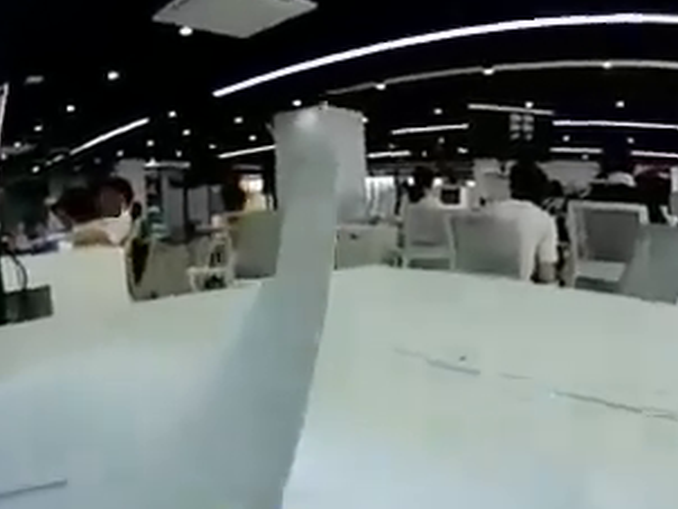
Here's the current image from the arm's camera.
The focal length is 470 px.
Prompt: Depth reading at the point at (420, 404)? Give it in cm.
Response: 33.2 cm

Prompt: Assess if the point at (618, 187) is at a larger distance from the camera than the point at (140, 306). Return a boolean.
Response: true

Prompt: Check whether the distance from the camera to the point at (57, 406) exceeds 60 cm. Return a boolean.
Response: false

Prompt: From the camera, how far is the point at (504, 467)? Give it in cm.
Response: 23.9 cm

